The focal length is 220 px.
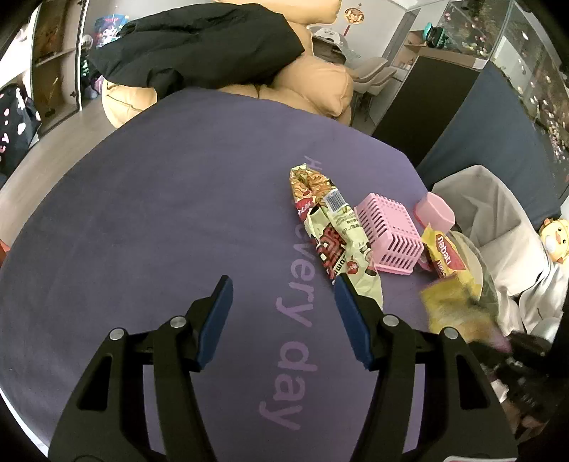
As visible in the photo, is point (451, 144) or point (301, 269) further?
point (451, 144)

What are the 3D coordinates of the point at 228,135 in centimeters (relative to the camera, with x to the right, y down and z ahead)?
(-7.2, -12.2, 26.7)

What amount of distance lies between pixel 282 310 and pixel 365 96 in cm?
314.0

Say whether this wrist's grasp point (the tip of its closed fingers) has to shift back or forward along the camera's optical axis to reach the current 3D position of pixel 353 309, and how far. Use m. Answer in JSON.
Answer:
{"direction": "back", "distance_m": 0.044}

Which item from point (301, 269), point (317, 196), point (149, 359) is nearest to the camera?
point (149, 359)

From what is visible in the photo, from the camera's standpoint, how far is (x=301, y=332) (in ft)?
0.442

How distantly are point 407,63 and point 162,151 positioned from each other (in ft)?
11.319

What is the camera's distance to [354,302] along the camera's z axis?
8.9 cm

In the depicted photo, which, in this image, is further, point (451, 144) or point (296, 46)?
point (296, 46)

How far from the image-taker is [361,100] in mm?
2486

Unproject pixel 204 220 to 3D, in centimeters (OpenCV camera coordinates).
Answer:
(-6.4, -0.6, 17.2)

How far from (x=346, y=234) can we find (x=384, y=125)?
0.860 metres

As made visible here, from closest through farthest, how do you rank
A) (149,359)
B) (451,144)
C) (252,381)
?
(149,359)
(252,381)
(451,144)

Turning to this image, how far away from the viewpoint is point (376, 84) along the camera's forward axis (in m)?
1.891

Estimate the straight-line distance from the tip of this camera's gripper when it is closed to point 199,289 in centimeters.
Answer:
5.5

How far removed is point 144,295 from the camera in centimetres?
11.9

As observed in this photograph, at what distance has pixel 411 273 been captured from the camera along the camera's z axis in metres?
0.198

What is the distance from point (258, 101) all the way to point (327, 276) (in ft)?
1.196

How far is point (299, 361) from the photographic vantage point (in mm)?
121

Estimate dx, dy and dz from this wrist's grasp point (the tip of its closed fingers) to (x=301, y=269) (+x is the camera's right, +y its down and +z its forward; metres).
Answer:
(0.015, -0.002, 0.037)

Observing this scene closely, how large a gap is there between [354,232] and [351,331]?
101mm

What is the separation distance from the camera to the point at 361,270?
157 millimetres

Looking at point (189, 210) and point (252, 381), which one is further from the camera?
point (189, 210)

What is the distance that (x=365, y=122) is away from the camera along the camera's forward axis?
236.3 centimetres

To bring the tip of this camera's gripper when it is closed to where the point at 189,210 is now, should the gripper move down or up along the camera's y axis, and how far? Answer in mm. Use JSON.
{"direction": "up", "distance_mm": 49}

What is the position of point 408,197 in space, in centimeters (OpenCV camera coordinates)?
(20.2, -4.8, 30.6)

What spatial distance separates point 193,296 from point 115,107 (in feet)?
1.834
